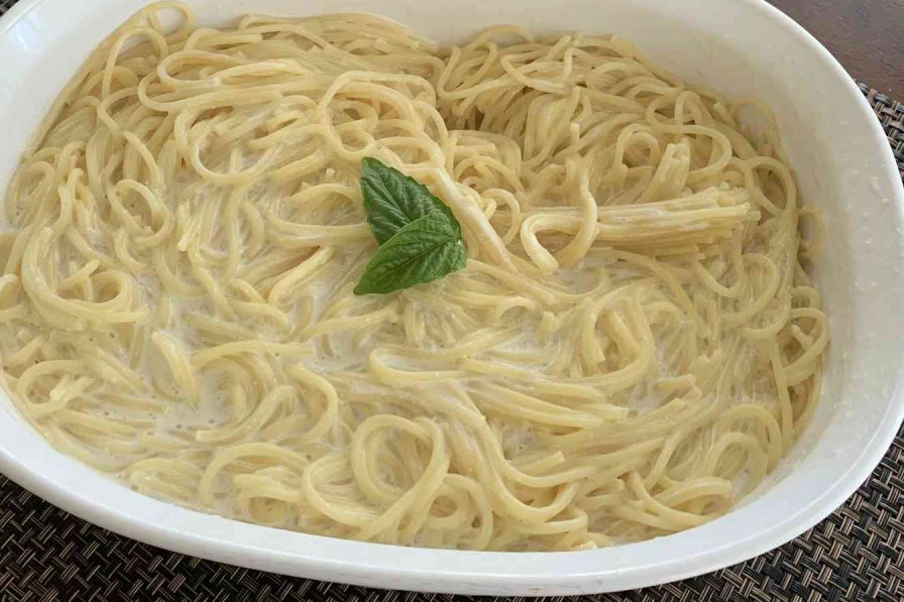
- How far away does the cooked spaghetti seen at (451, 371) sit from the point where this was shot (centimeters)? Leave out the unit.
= 43
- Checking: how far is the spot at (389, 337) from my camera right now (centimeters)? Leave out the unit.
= 44
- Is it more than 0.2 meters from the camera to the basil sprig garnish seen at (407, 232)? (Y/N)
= Y
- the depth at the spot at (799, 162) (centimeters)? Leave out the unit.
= 46
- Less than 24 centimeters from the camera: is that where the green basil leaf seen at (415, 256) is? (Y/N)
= N
